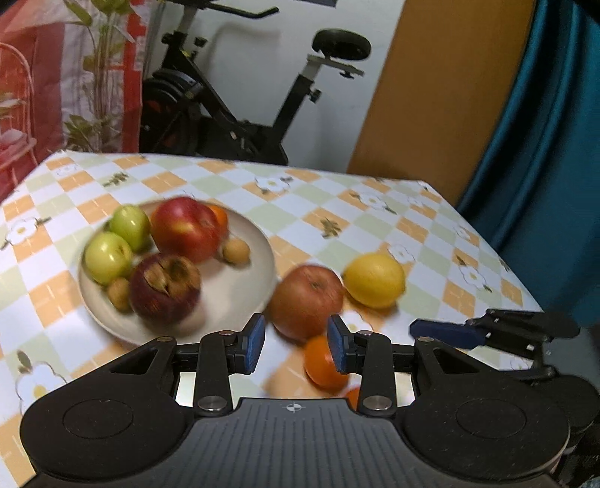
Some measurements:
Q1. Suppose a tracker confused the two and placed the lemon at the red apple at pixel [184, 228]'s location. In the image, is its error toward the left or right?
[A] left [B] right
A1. [A] left

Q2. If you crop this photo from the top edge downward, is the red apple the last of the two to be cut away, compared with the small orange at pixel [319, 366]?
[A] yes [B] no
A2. [B] no

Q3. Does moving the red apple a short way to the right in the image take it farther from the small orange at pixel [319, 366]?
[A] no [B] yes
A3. [A] no

